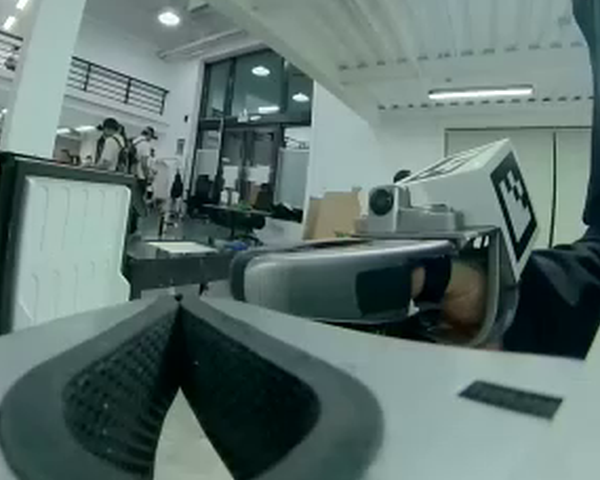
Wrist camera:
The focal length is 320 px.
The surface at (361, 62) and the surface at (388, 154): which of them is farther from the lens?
the surface at (388, 154)
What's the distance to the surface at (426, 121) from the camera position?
around 5.30 meters
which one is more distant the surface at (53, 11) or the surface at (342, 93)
the surface at (342, 93)
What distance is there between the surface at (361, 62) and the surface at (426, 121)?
around 2.11 meters
